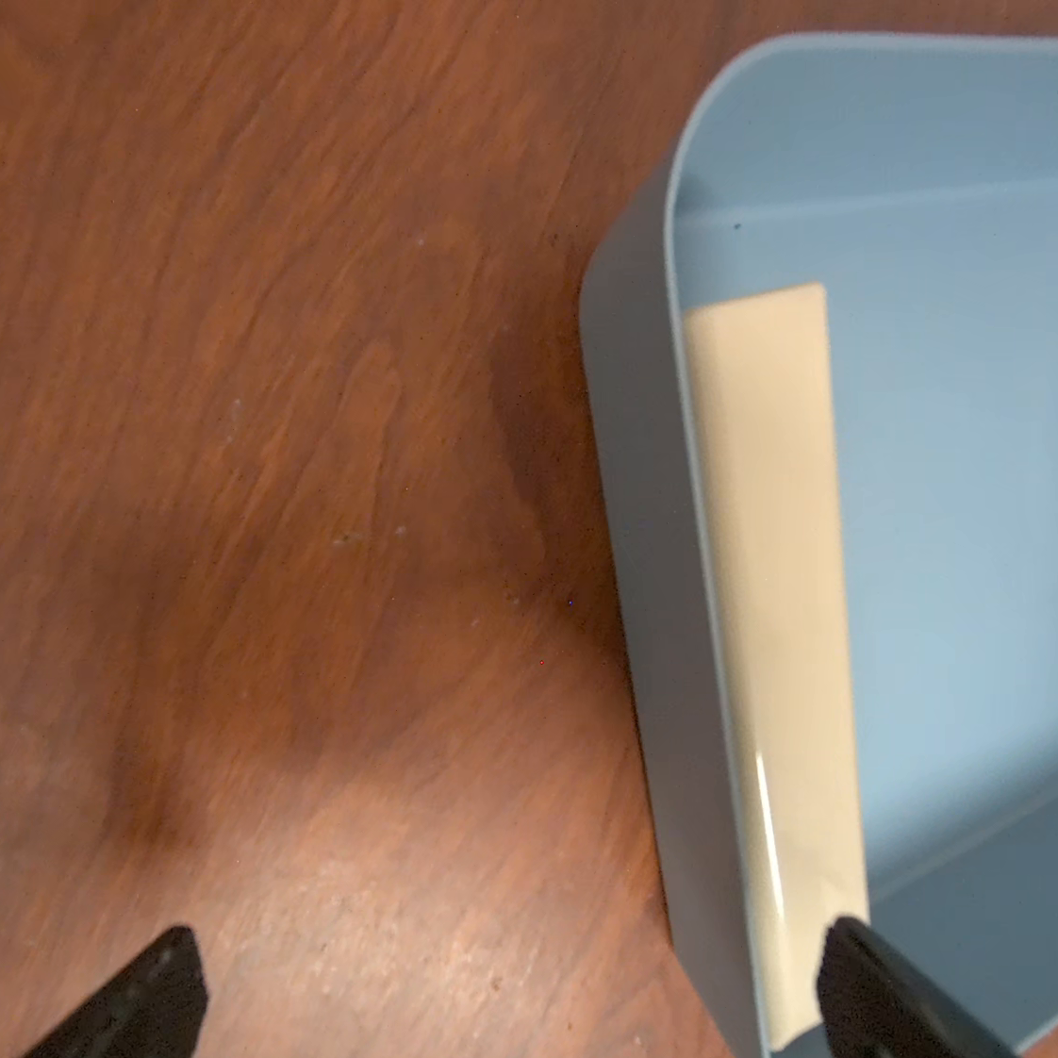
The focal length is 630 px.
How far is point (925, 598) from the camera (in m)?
0.168
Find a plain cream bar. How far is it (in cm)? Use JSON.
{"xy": [755, 343], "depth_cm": 9.5}
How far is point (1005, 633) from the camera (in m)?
0.181
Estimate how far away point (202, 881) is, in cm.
11.4
